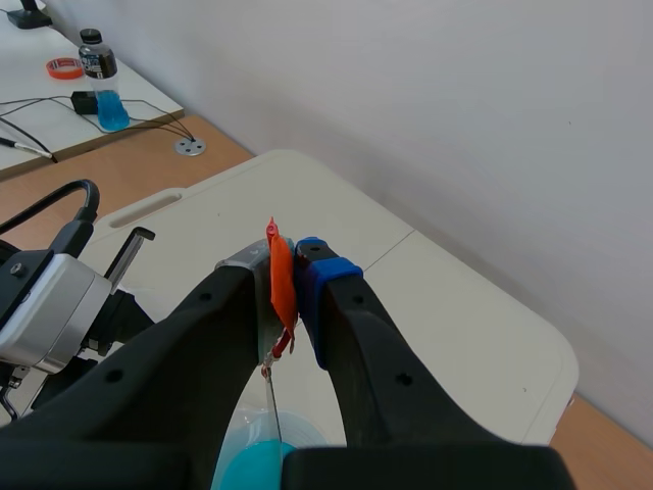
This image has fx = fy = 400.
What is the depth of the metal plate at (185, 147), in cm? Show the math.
Physical size ≈ 7.3 cm
Opposite edges: (174, 147), (205, 147)
Size in pixels = 205 - 174 = 31 px
Depth = focal length × physical size / size in pixels = 400 × 7.3 / 31 = 94.2 cm
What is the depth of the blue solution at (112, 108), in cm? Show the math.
Physical size ≈ 9.0 cm
Opposite edges: (111, 91), (114, 129)
Size in pixels = √((114 - 111)² + (129 - 91)²) = 38 px
Depth = focal length × physical size / size in pixels = 400 × 9.0 / 38 = 94.7 cm
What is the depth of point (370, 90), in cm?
69.2
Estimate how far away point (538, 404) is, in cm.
44.5
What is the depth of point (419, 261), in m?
0.56
